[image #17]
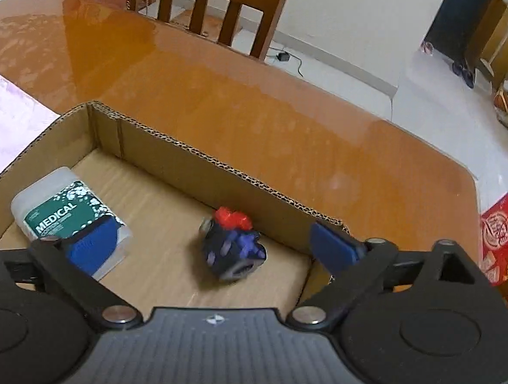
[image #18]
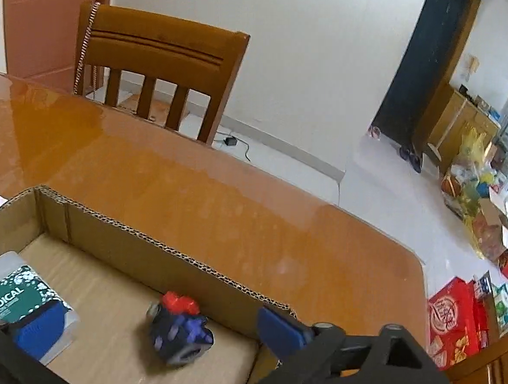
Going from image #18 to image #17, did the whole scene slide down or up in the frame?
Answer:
Up.
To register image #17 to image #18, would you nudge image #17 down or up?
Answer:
Down.
